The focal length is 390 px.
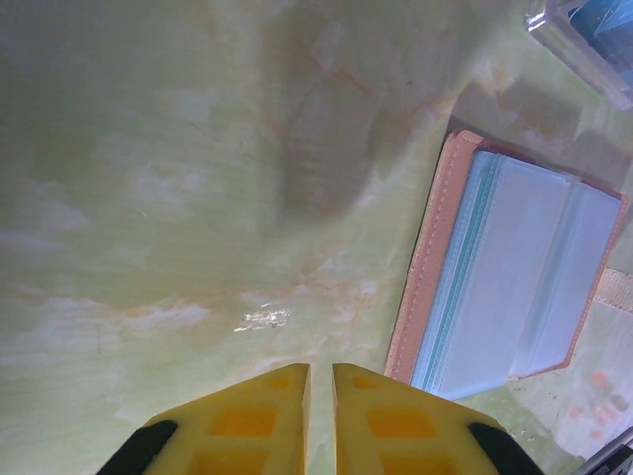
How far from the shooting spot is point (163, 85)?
78mm

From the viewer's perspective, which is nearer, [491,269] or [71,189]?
[71,189]

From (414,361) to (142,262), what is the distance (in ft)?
0.329

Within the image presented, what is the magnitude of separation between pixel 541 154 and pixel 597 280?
0.331 ft

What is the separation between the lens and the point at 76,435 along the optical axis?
0.087 m

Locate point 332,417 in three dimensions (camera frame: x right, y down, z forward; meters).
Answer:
(0.006, 0.063, 0.136)

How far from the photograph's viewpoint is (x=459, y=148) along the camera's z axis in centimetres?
12.5

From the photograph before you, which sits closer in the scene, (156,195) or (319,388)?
(156,195)

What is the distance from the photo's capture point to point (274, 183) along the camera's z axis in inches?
3.85

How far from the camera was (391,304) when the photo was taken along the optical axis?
136 mm

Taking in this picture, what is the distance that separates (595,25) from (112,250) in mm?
173

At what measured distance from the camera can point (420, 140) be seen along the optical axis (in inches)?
4.81

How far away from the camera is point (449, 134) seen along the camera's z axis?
126 millimetres

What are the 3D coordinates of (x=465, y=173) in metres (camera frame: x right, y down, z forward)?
(0.049, -0.021, 0.127)

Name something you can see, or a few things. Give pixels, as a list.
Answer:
- clear box (584, 39)

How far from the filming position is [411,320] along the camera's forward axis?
135 millimetres

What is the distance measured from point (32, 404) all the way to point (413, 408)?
0.255 feet

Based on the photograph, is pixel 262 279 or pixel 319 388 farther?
pixel 319 388
